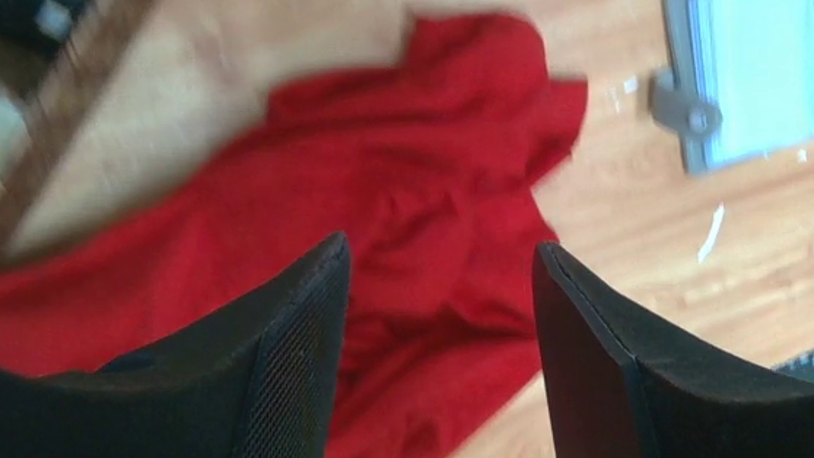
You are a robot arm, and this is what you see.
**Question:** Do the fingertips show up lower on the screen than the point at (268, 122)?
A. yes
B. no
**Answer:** A.

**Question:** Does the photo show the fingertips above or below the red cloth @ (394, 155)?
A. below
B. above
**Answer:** A.

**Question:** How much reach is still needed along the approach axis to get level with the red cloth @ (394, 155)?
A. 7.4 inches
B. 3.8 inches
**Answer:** B.

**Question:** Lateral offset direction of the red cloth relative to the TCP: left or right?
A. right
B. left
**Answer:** B.

